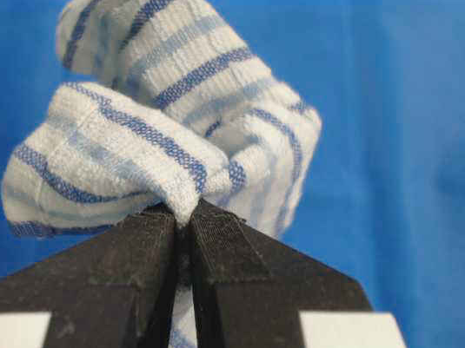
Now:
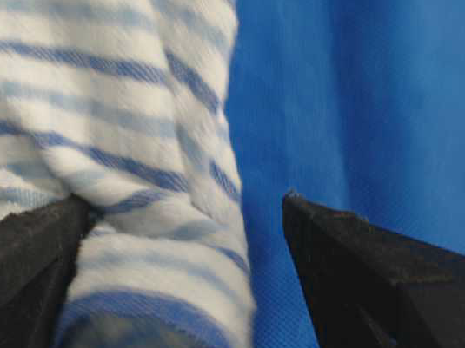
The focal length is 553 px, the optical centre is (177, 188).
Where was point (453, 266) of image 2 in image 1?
on the gripper
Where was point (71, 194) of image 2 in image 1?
moved
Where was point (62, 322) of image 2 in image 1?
moved
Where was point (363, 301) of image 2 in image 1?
on the gripper
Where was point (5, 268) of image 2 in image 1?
on the gripper
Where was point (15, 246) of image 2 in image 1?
on the gripper
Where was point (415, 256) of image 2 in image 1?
on the gripper
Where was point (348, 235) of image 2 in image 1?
on the gripper
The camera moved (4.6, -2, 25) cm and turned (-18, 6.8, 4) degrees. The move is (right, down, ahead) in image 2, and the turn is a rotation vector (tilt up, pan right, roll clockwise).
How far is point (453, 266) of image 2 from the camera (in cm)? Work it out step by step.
Same point in image 1: it moves with the camera, so can't triangulate
Estimated depth ≈ 10.0 cm
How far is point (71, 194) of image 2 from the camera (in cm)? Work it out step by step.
Same point in image 1: it moved, so can't triangulate
Estimated depth ≈ 15.5 cm
